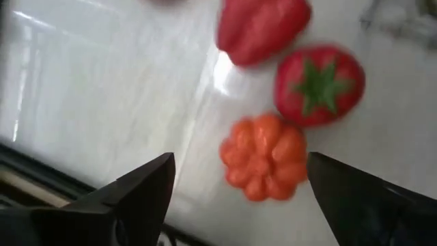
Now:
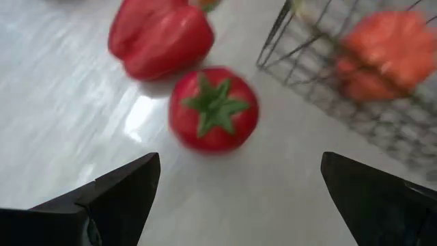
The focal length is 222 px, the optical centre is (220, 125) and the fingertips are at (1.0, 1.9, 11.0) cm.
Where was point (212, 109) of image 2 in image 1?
[315, 92]
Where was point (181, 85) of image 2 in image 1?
[284, 67]
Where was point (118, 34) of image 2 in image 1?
[225, 34]
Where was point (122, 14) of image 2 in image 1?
[225, 15]
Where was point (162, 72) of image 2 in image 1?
[266, 58]
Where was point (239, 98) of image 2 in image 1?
[343, 77]
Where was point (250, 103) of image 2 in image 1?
[355, 80]
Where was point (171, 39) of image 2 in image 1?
[272, 30]
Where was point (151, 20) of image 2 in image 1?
[251, 17]
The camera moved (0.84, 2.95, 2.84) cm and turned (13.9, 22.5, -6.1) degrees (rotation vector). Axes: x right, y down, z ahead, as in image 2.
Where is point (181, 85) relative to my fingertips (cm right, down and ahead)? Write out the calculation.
Match in image 1: (284, 67)
Lens distortion: small
Without the rotation = (284, 67) rotated by (-13.9, -22.5, 6.1) degrees = (197, 126)
Parallax in y = 126 - 85 = 41 px
Pixels from centre = 126 - 125 = 1 px
Depth = (focal length * move down - pixels from centre * move ahead) / parallax = (222 * 2.95 - 1 * 2.84) / 41 = (654.9 - 2.84) / 41 = 652.06 / 41 = 15.9 cm
Right of the camera = (x - centre x) * depth / focal length = (181 - 220) * 15.9 / 222 = -2.8 cm
Down from the camera = (y - centre y) * depth / focal length = (85 - 125) * 15.9 / 222 = -2.9 cm
From the fingertips = (right, down, depth) - fingertips = (-2.8, -2.9, 15.9) - (1.0, 1.9, 11.0) = (-3.8, -4.8, 4.9) cm
Between the fingers? no
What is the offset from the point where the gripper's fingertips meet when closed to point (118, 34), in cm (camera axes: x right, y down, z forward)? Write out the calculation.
Match in image 1: (225, 34)
Lens distortion: small
Without the rotation = (225, 34) rotated by (-13.9, -22.5, 6.1) degrees = (144, 86)
Parallax in y = 86 - 34 = 52 px
Pixels from centre = 86 - 125 = -39 px
Depth = (focal length * move down - pixels from centre * move ahead) / parallax = (222 * 2.95 - (-39) * 2.84) / 52 = (654.9 - (-110.76)) / 52 = 765.66 / 52 = 14.7 cm
Right of the camera = (x - centre x) * depth / focal length = (118 - 220) * 14.7 / 222 = -6.8 cm
Down from the camera = (y - centre y) * depth / focal length = (34 - 125) * 14.7 / 222 = -6.0 cm
From the fingertips = (right, down, depth) - fingertips = (-6.8, -6.0, 14.7) - (1.0, 1.9, 11.0) = (-7.8, -7.9, 3.7) cm
Between the fingers? no
